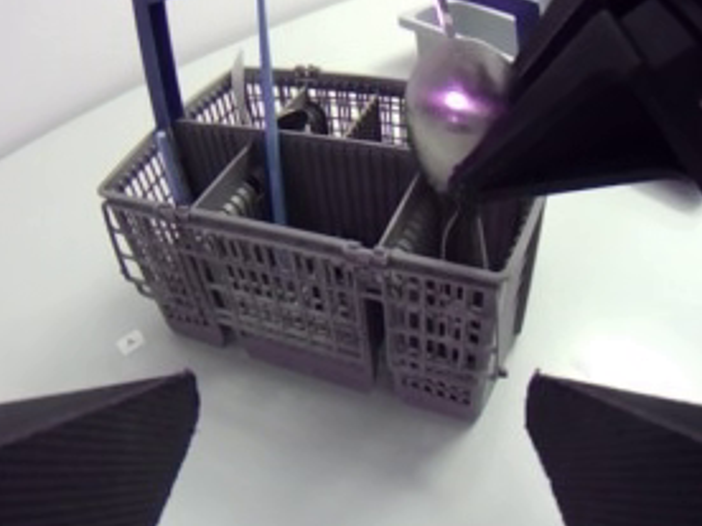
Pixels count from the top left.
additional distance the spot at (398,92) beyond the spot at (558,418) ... 24.1 centimetres
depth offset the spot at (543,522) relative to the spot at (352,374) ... -5.6 centimetres
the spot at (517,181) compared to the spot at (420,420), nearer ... the spot at (517,181)
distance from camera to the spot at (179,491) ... 28.8 centimetres
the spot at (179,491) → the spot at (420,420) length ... 13.9 centimetres
